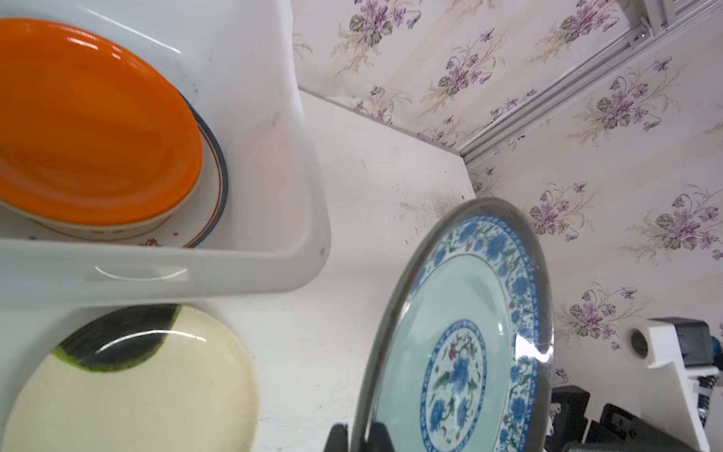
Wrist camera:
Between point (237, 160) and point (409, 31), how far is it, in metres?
0.362 metres
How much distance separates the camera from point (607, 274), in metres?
0.653 metres
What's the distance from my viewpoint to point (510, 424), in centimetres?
15.2 centimetres
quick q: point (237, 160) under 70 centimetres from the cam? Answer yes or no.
Yes
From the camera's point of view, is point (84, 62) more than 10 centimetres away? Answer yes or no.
Yes
